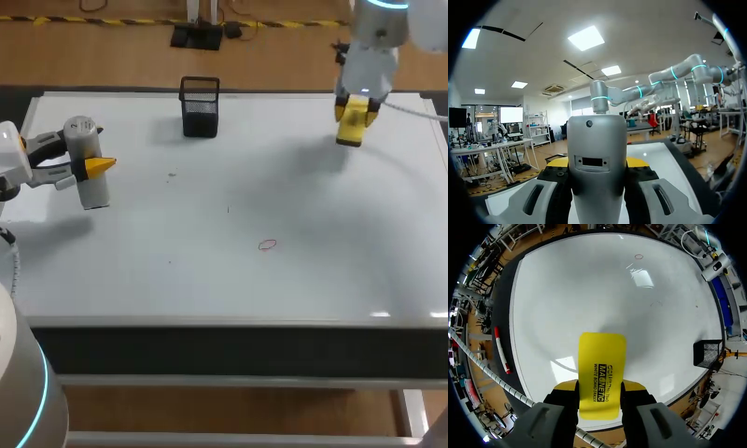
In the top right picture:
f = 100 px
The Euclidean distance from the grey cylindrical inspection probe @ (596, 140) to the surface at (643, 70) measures 4.09 m.
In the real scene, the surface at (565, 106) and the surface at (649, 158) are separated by 6.11 m, point to point.
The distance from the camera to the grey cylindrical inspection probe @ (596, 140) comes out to 0.07 m.
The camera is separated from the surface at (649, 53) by 2.19 m.
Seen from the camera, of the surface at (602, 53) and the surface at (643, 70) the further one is the surface at (643, 70).
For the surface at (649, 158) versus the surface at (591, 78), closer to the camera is the surface at (649, 158).
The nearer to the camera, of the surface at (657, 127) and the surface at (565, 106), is the surface at (657, 127).
